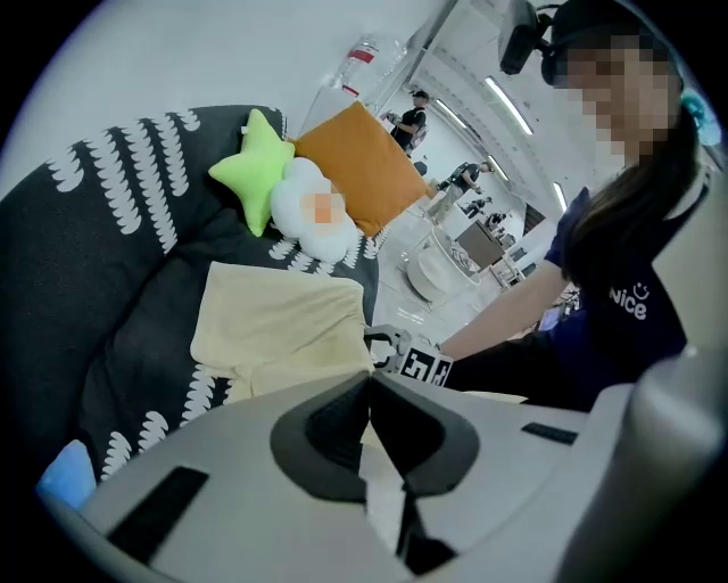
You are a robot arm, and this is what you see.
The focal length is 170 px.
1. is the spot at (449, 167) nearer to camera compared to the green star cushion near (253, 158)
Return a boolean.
False
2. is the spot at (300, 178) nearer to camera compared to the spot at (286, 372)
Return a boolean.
False
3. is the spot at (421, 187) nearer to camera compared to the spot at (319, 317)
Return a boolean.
False
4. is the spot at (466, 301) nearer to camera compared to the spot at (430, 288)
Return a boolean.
False
